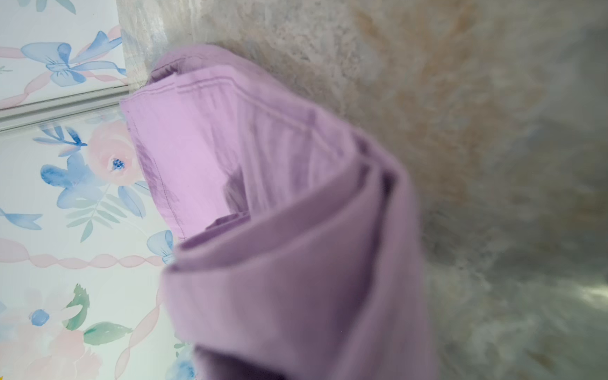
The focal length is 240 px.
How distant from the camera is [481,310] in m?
0.078

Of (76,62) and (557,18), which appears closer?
(557,18)

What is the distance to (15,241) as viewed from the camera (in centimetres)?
43.2

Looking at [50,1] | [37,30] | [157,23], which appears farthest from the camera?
[37,30]

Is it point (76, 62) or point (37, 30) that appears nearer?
point (37, 30)

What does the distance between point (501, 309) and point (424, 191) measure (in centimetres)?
3.9

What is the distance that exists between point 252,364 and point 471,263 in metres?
0.073

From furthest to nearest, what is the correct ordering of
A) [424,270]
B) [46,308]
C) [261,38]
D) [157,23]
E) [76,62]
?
[46,308] > [76,62] > [157,23] > [261,38] > [424,270]

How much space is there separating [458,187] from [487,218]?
0.010 m

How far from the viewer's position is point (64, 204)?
48.2 cm

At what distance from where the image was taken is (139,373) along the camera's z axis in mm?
517

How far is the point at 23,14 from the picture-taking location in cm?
28.7

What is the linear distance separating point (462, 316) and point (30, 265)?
70.8cm

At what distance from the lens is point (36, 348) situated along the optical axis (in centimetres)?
42.8

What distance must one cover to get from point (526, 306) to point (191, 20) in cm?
21.2

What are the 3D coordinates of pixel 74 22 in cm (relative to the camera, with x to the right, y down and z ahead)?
(-33.7, -22.9, 32.9)

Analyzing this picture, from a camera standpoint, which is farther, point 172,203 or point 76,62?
point 76,62

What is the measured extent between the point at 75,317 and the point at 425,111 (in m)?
0.707

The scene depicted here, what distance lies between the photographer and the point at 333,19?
79mm

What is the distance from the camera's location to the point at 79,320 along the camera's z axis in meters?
0.468

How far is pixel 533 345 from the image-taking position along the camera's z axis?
7.0 cm

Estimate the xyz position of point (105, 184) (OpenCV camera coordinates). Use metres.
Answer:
(-0.468, -0.013, 0.529)

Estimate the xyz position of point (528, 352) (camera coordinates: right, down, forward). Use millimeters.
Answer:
(66, 45, 72)
